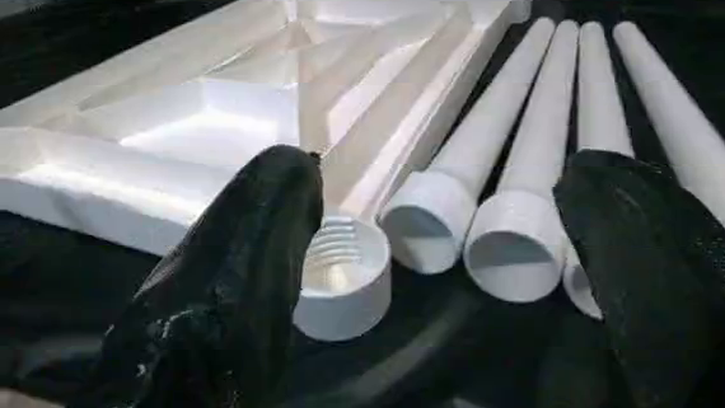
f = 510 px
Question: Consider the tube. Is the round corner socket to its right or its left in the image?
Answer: left

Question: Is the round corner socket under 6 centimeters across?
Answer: yes

